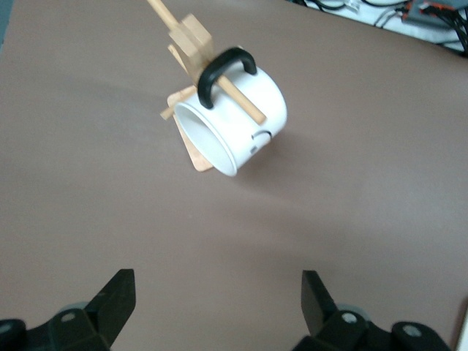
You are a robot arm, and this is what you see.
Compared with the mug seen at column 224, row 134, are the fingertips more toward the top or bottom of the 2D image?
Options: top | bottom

bottom

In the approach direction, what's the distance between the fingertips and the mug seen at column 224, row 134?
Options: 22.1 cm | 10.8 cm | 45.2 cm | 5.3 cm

10.8 cm

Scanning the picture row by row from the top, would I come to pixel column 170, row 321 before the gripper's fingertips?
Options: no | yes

no

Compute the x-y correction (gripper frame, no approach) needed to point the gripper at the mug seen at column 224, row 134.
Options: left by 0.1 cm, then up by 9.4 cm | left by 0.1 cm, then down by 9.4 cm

left by 0.1 cm, then up by 9.4 cm

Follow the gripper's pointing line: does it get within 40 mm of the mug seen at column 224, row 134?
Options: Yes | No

No

